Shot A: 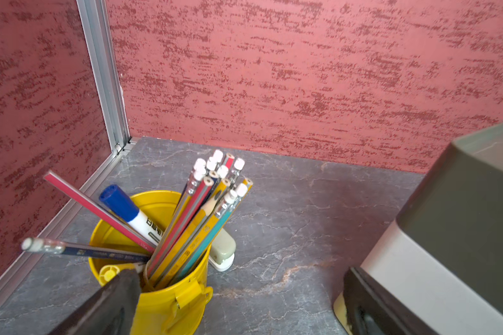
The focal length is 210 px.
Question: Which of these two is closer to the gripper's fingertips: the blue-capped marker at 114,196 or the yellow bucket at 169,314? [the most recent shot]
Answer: The yellow bucket

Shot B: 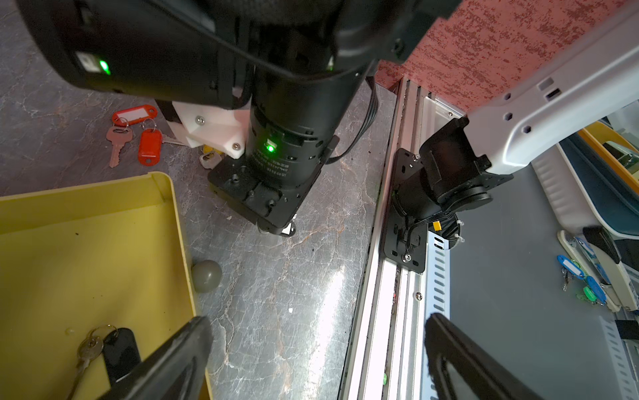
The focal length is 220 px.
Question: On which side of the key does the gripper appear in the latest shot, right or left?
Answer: Right

